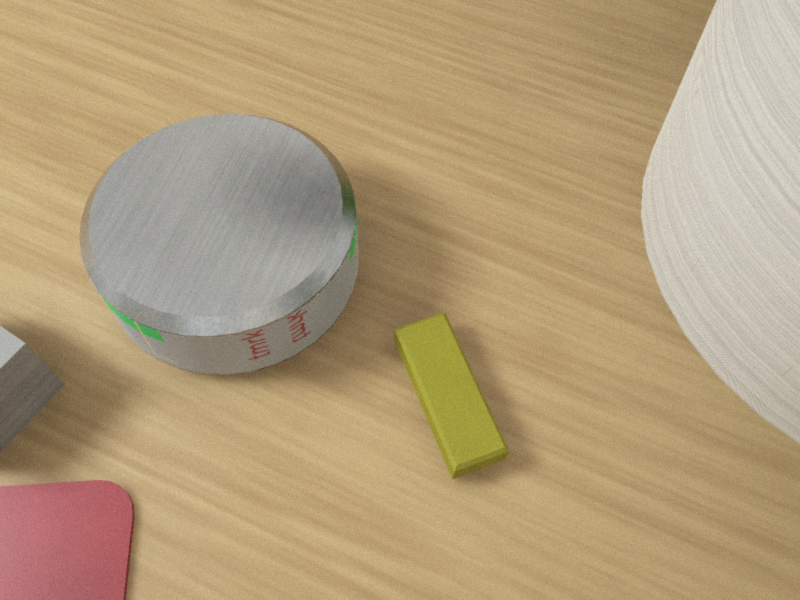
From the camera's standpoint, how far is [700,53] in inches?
8.73

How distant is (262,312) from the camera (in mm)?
207

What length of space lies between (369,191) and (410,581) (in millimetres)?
138

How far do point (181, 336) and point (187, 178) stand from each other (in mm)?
53

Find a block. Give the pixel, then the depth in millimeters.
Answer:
(450, 396), 220 millimeters

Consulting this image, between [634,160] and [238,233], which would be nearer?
[238,233]

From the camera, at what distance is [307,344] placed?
0.232 meters

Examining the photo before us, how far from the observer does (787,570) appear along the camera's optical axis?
0.678 ft

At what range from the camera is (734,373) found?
228 millimetres

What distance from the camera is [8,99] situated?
0.954 feet

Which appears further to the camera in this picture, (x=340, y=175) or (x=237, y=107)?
(x=237, y=107)

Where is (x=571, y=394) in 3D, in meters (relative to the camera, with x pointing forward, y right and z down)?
(0.232, 0.055, 0.030)

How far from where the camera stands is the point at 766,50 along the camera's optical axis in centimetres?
17.5

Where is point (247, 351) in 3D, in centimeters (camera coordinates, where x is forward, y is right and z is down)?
(21.7, -4.6, 1.5)

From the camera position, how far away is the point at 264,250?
0.215 meters

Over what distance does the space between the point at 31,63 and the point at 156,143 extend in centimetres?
11.0

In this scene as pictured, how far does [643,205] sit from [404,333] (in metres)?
0.105

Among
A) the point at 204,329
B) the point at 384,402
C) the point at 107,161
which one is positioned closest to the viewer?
the point at 204,329
